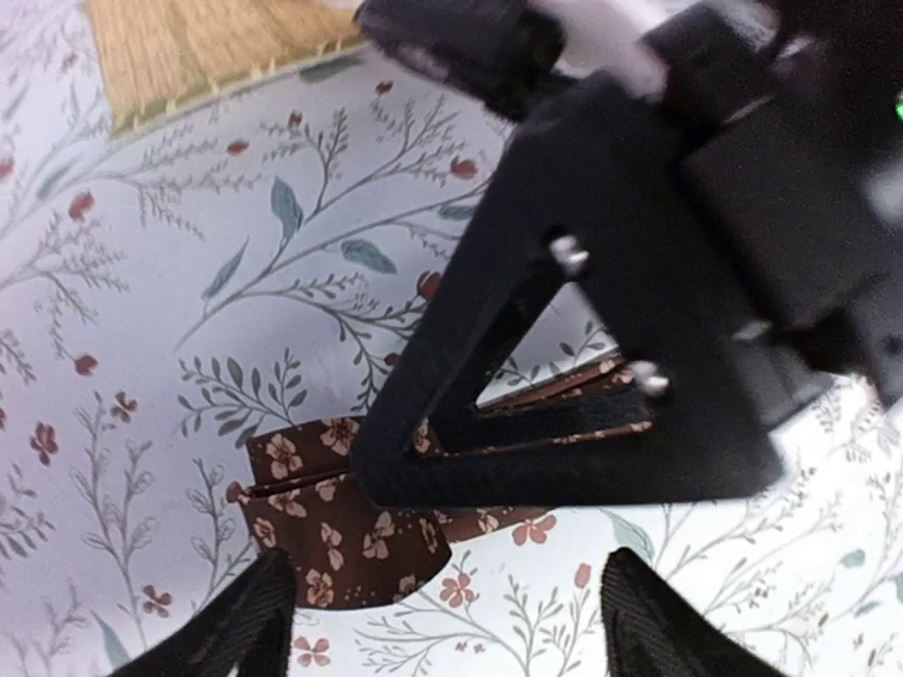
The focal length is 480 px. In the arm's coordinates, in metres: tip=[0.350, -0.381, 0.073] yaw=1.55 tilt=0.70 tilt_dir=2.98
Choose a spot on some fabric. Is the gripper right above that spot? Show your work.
Fabric: at (361, 556)
Going straight down, the gripper lands at: (436, 548)
Error right in the picture: about -0.020 m
Error up in the picture: about -0.001 m
Picture right, in the arm's axes = (cos(yaw), sin(yaw)) = (cos(1.55), sin(1.55)) = (0.021, 1.000)
Picture up, in the arm's axes = (-sin(yaw), cos(yaw)) = (-1.000, 0.021)
Move = error right * picture right + error up * picture up = -0.020 * (0.021, 1.000) + (-0.001) * (-1.000, 0.021) = (0.001, -0.020) m
Target = tip + move = (0.350, -0.381) + (0.001, -0.020) = (0.351, -0.401) m
Length of the move = sqrt(0.001^2 + (-0.020)^2) = 0.02002 m
Lined up (within 0.02 m)? 0.02002 >= 0.02, so no
